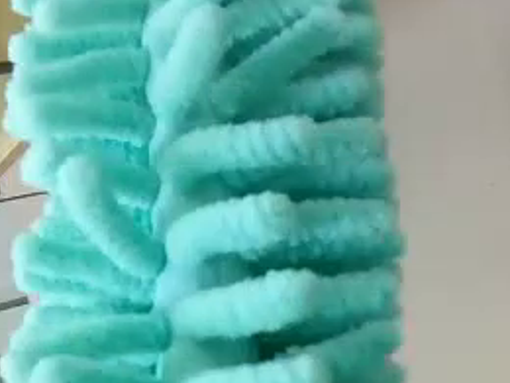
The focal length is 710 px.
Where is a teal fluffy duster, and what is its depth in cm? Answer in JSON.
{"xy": [206, 338], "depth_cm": 10.7}
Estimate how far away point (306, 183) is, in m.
0.111
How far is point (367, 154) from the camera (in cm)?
11.2
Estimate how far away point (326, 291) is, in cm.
10.4
